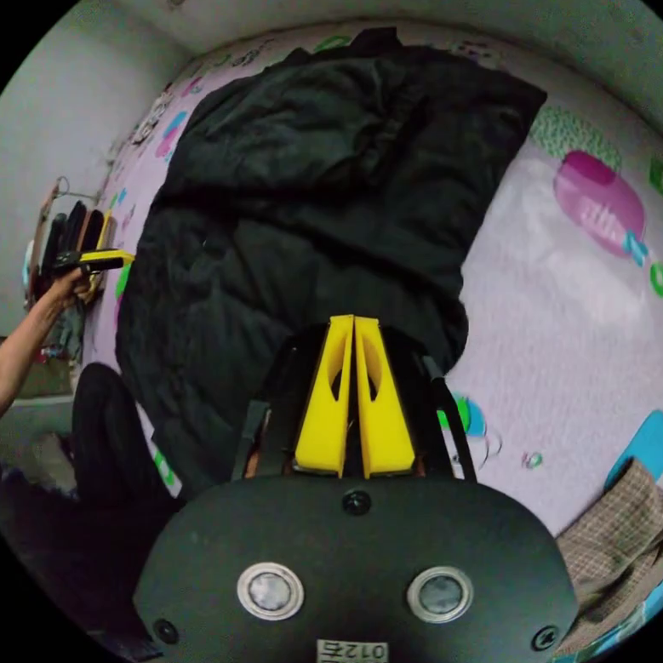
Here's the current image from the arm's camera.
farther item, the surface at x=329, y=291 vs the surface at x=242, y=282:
the surface at x=242, y=282
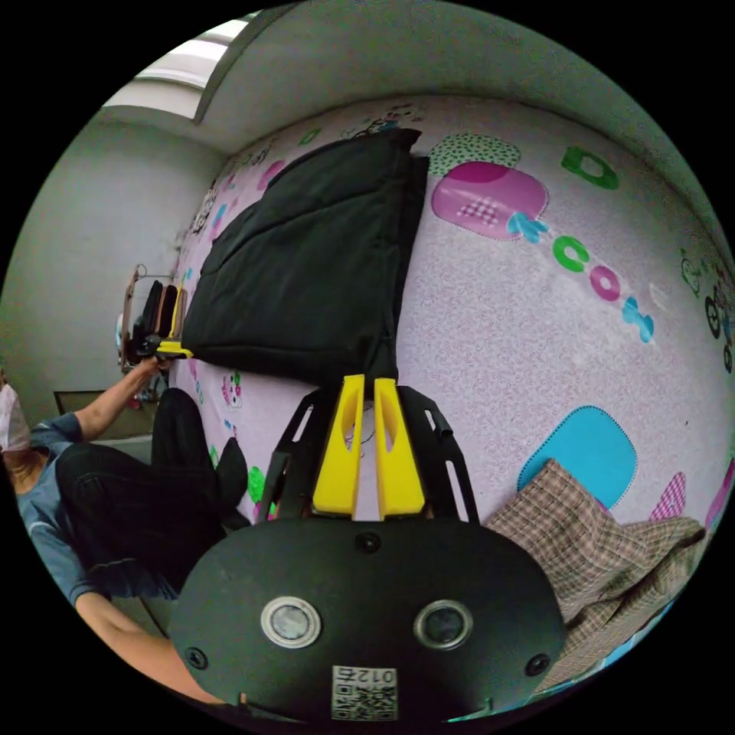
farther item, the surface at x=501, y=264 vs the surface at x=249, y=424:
the surface at x=249, y=424
